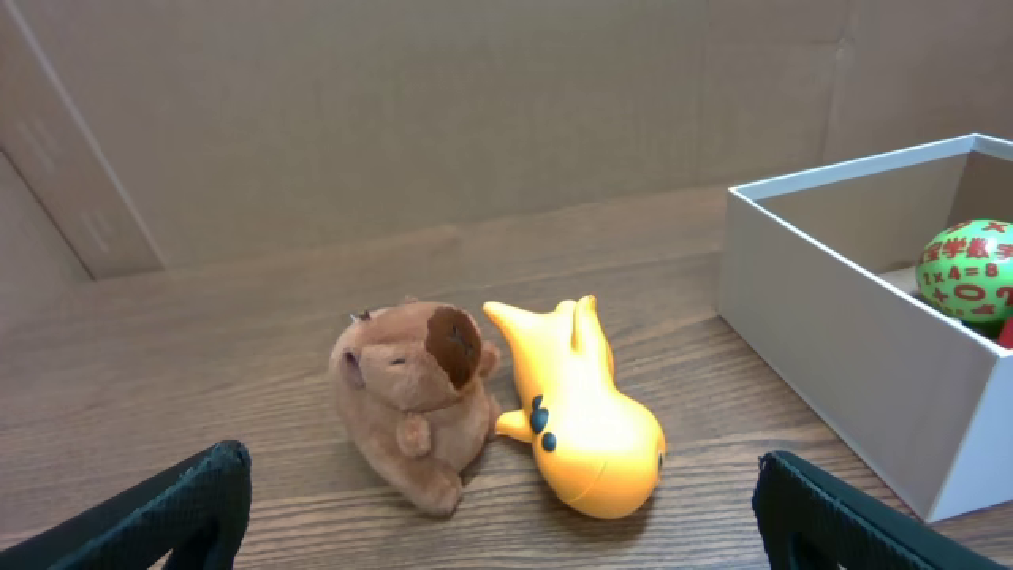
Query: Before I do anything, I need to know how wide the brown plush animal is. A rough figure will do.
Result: 0.10 m.
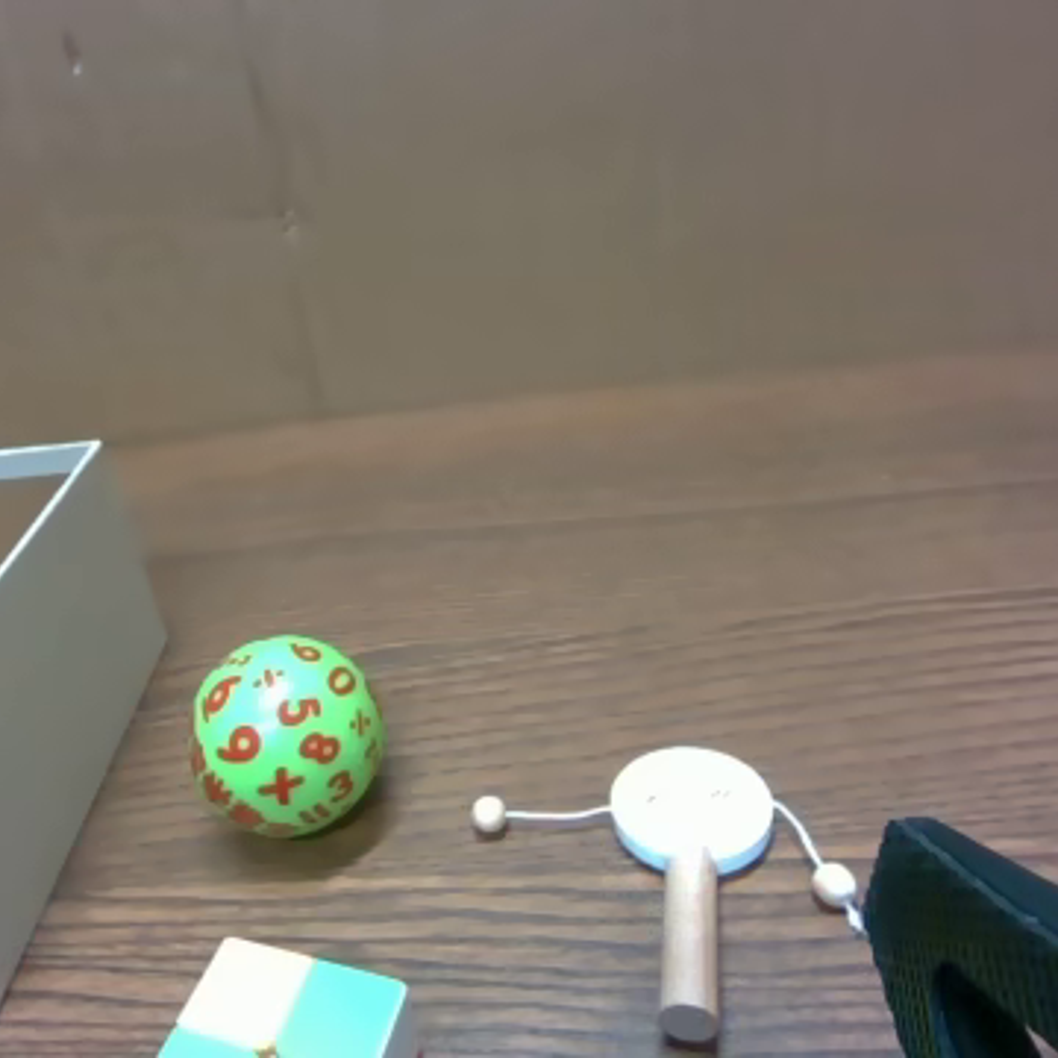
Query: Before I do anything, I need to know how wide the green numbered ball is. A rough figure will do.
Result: 0.06 m.
